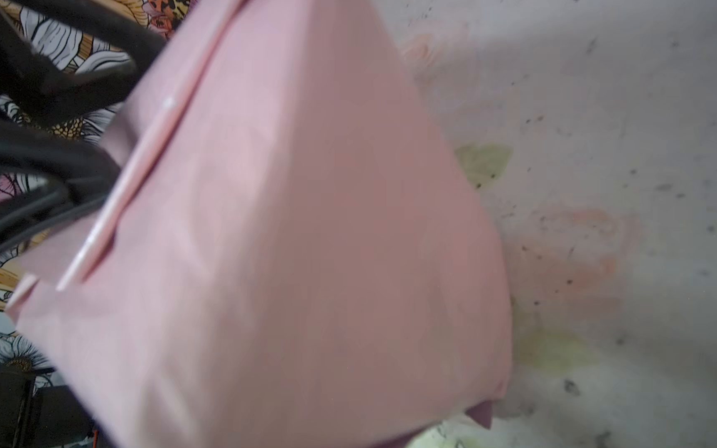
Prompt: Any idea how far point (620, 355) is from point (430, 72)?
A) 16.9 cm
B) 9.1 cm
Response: A

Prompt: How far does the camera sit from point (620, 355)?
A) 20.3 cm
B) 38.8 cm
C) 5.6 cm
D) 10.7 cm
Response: D

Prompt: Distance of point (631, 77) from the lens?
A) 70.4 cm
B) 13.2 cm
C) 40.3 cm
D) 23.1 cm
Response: B

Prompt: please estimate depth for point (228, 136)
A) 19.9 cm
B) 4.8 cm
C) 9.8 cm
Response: B

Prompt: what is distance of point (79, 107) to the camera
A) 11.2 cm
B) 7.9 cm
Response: A

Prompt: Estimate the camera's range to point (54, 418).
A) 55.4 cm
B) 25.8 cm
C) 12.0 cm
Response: B

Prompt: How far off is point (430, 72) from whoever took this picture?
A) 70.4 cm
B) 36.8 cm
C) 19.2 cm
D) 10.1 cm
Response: C

